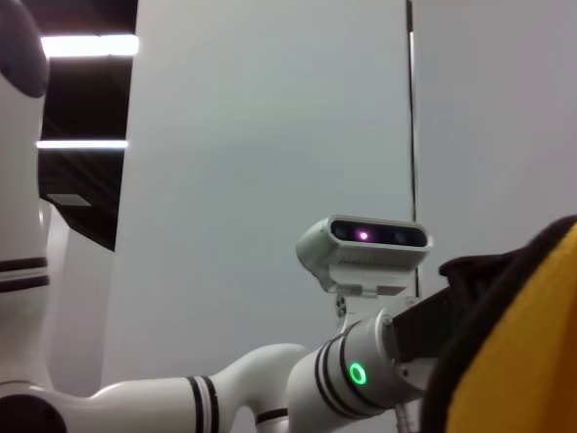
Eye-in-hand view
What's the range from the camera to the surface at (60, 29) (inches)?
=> Roughly 168.6 in.
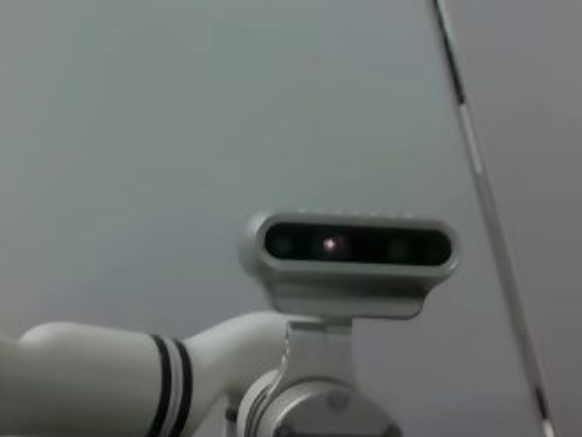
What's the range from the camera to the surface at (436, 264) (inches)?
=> Roughly 18.9 in.
